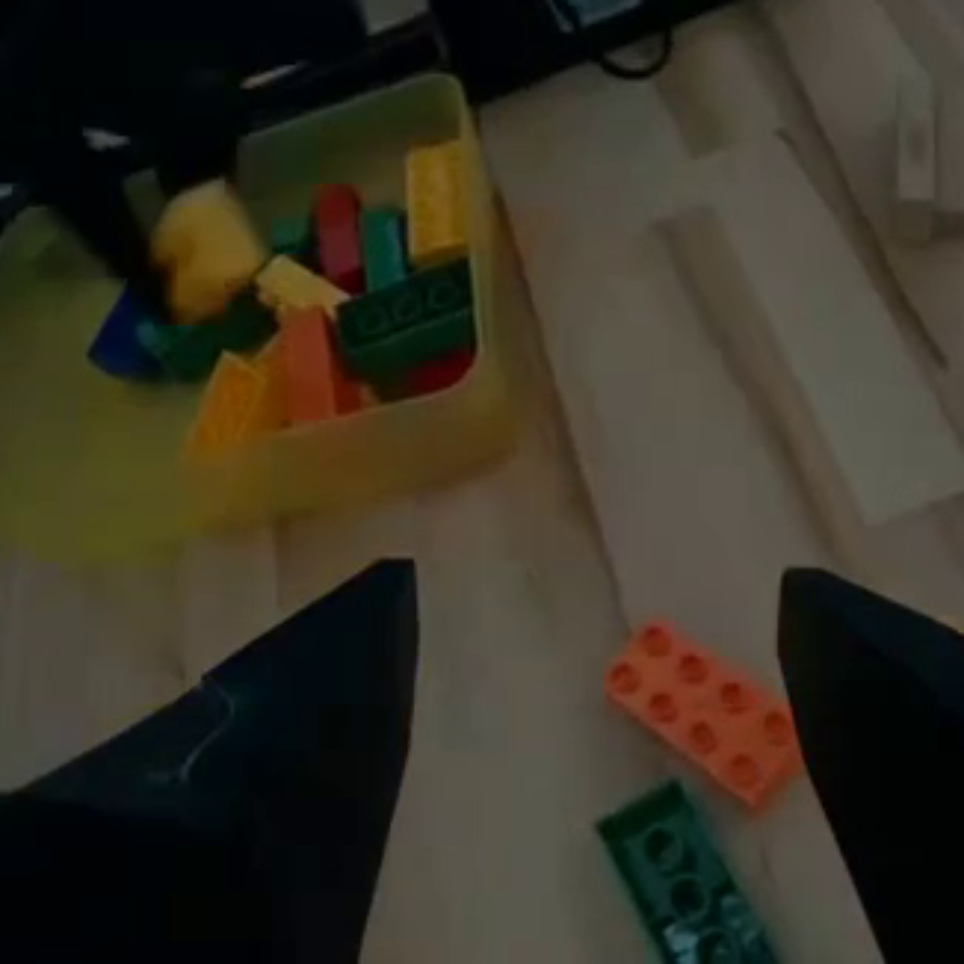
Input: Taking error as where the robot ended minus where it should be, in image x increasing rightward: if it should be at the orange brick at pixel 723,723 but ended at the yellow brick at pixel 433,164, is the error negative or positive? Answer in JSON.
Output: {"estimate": "negative"}
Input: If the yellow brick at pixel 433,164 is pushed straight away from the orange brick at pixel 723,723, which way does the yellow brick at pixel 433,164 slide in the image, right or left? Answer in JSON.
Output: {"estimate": "left"}
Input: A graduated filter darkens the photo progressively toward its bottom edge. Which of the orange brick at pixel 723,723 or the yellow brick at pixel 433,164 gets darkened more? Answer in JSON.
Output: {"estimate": "the orange brick"}
